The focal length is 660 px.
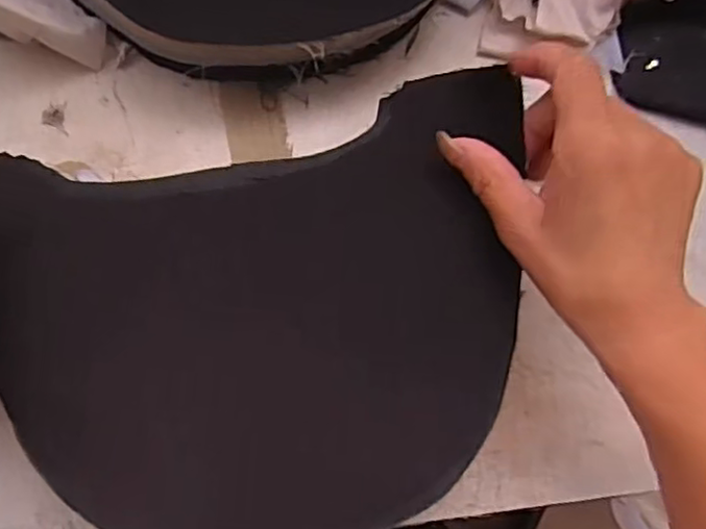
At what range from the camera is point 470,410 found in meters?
0.314

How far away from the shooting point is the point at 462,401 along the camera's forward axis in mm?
312

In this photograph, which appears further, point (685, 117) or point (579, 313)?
point (685, 117)

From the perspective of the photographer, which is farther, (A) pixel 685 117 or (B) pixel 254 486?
(A) pixel 685 117

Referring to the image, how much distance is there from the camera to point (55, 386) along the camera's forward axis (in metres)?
0.291

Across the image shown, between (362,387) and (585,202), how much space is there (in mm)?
124

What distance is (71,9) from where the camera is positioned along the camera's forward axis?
382 mm

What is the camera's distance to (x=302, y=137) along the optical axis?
40.3cm

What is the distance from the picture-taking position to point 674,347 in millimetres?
293

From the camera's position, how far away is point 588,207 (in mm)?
293

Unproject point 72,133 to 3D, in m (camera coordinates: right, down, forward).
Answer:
(-0.169, -0.078, 0.378)

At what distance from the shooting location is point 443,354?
1.035 ft

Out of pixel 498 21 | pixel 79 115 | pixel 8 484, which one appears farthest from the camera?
pixel 498 21

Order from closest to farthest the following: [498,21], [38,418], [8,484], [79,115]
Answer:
1. [38,418]
2. [8,484]
3. [79,115]
4. [498,21]

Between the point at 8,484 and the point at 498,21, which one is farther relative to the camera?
the point at 498,21

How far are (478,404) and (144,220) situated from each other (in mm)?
180

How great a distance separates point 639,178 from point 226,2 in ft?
0.926

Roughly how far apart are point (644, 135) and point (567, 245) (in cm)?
5.2

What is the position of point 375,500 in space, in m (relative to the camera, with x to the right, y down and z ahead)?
(0.009, 0.109, 0.303)

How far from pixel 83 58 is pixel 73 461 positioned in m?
0.236

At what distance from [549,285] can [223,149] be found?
7.78 inches

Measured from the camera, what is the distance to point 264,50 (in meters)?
0.369

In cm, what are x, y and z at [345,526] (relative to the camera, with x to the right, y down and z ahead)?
(-0.5, 12.1, 29.9)
